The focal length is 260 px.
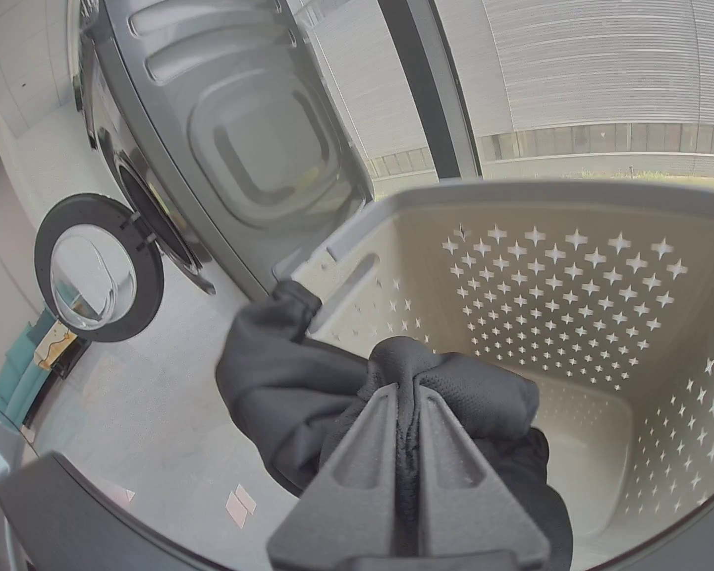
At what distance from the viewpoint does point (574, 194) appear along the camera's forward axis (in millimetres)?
157

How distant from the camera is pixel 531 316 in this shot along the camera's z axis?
0.937ft

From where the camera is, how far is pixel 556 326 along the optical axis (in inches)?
10.52

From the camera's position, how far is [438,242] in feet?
0.97

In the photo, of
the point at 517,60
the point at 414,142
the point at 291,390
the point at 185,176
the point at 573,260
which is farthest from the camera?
the point at 414,142

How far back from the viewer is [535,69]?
36.8cm

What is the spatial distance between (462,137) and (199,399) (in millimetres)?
1088

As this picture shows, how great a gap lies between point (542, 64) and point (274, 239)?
27.14 inches

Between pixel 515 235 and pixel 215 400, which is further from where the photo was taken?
pixel 215 400

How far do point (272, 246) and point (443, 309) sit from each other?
0.30 meters

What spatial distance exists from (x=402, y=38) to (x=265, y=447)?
691mm

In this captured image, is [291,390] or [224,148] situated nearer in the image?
[291,390]

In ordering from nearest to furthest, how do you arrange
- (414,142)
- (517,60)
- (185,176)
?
(185,176)
(517,60)
(414,142)

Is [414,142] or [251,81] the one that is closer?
[251,81]

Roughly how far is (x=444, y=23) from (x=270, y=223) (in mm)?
603

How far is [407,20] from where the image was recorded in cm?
36.4

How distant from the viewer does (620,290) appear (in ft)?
0.57

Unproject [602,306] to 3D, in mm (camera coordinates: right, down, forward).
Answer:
(256, 31, 199)

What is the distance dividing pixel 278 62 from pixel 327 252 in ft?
1.34

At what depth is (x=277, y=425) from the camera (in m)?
0.14

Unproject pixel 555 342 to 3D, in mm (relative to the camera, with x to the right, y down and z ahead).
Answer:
(267, 86, 288)

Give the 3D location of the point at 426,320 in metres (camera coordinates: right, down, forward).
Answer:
(0.100, 0.052, 0.368)

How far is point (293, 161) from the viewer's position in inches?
17.26
